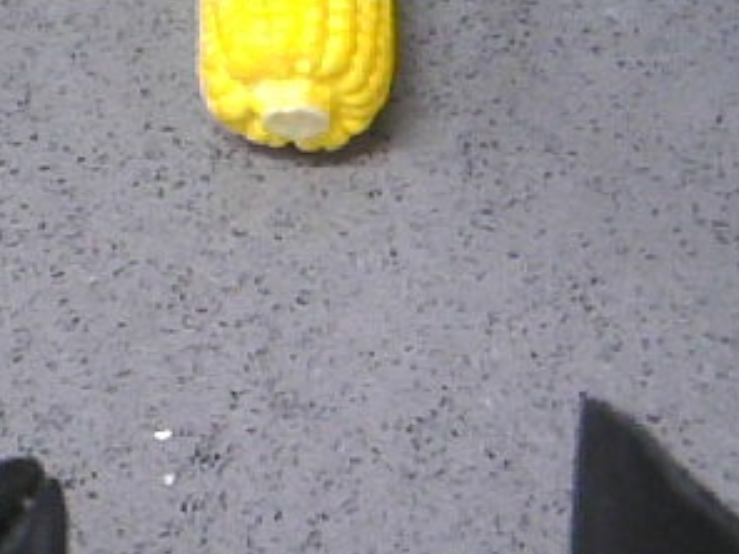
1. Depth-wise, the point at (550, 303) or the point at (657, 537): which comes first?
The point at (657, 537)
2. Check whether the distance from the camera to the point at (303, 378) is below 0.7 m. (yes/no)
Yes
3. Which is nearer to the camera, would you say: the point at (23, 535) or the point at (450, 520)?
The point at (23, 535)
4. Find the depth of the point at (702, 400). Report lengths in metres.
0.299 m
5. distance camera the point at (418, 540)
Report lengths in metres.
0.278 m
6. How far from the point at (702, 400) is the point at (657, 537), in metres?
0.211 m
